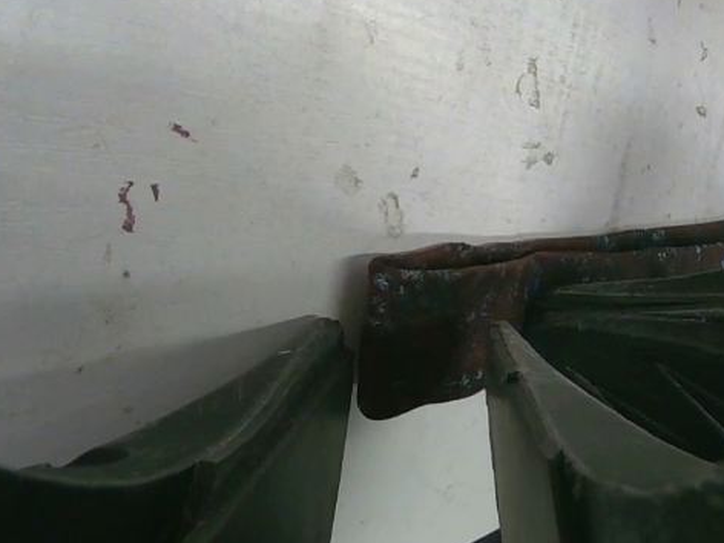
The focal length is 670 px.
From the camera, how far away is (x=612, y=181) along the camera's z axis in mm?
226

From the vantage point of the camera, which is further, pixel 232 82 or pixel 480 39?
pixel 480 39

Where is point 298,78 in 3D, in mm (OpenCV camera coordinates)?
(-12, -39, 134)

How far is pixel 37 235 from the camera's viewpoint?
0.111 metres

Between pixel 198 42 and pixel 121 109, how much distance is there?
18 millimetres

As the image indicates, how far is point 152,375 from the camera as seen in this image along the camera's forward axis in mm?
130

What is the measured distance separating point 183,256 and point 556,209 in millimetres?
124

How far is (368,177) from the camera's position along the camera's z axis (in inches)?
5.99

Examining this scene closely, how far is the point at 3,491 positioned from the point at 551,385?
0.248 ft

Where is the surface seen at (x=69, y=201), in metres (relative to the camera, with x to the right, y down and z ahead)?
(-0.047, -0.011, 0.112)

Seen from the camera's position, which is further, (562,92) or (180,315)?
(562,92)

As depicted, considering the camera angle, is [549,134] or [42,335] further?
[549,134]

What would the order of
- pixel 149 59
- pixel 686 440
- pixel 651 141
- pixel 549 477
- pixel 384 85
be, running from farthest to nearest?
1. pixel 651 141
2. pixel 686 440
3. pixel 384 85
4. pixel 149 59
5. pixel 549 477

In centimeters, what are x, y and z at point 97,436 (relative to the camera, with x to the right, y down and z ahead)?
(-4.7, 3.0, 12.6)

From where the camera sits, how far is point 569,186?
20.8 cm

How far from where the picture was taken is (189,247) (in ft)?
0.420

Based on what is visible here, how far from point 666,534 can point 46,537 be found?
40mm

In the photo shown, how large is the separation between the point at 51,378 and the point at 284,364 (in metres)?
0.040

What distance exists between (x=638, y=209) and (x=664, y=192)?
0.021 metres

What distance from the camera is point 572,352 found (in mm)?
182

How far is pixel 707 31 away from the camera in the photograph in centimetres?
24.9

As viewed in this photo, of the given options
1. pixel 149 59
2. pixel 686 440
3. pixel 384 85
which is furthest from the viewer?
pixel 686 440

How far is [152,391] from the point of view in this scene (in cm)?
13.1
